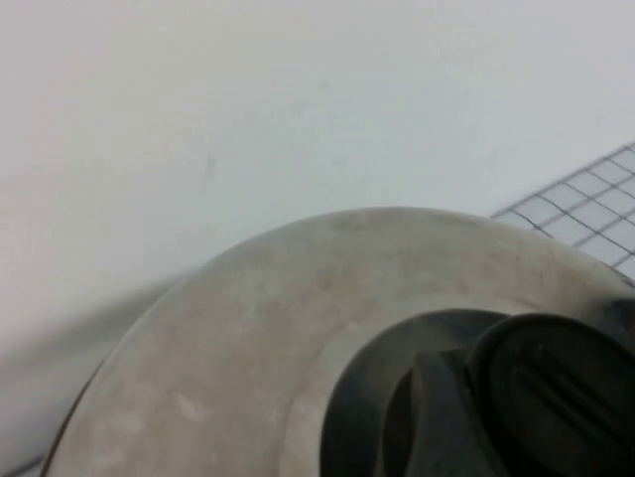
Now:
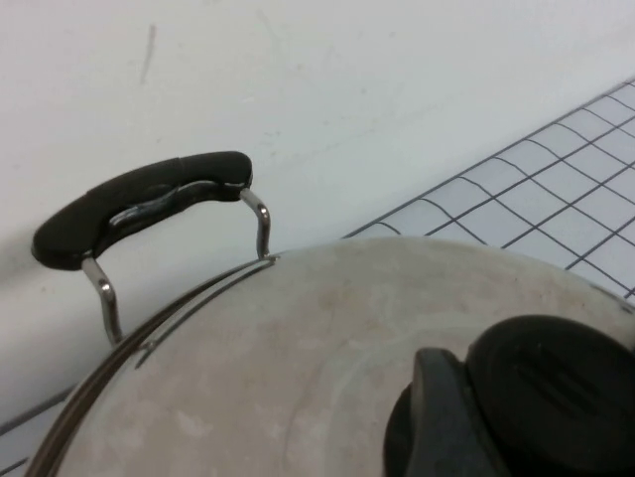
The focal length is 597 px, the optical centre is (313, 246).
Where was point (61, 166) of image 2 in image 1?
[141, 259]
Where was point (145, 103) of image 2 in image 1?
[201, 214]
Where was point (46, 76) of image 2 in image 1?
[137, 202]
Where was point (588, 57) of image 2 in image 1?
[563, 150]
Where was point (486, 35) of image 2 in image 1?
[465, 144]
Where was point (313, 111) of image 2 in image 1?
[323, 210]
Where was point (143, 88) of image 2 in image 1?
[200, 205]
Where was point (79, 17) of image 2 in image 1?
[162, 164]
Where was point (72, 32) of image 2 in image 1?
[157, 174]
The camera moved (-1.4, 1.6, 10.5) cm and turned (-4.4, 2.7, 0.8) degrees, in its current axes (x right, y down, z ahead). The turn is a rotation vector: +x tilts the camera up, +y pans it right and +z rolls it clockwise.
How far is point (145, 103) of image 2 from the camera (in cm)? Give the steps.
In image 1: (201, 214)
Lens distortion: small
Without the rotation = (201, 214) rotated by (4.4, -2.7, -0.8) degrees = (170, 169)
Disparity in y = 169 - 103 = 66 px
Pixels from centre = 169 - 246 = -77 px
Depth = (focal length · move down - pixels from centre · move ahead) / disparity = (597 · 1.6 - (-77) · 10.5) / 66 = (955.2 - (-808.5)) / 66 = 1763.7 / 66 = 26.7 cm
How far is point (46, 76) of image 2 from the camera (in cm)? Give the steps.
In image 1: (137, 202)
Lens distortion: small
Without the rotation = (137, 202) rotated by (4.4, -2.7, -0.8) degrees = (103, 157)
Disparity in y = 157 - 76 = 81 px
Pixels from centre = 157 - 246 = -89 px
Depth = (focal length · move down - pixels from centre · move ahead) / disparity = (597 · 1.6 - (-89) · 10.5) / 81 = (955.2 - (-934.5)) / 81 = 1889.7 / 81 = 23.3 cm
